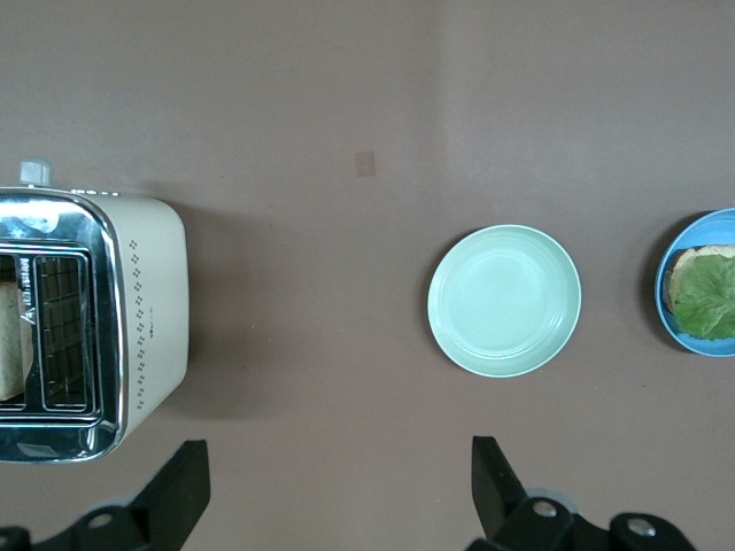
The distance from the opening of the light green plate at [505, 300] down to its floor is 13 millimeters.
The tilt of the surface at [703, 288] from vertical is 74°.
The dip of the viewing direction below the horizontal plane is 82°.
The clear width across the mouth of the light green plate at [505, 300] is 184 millimeters.
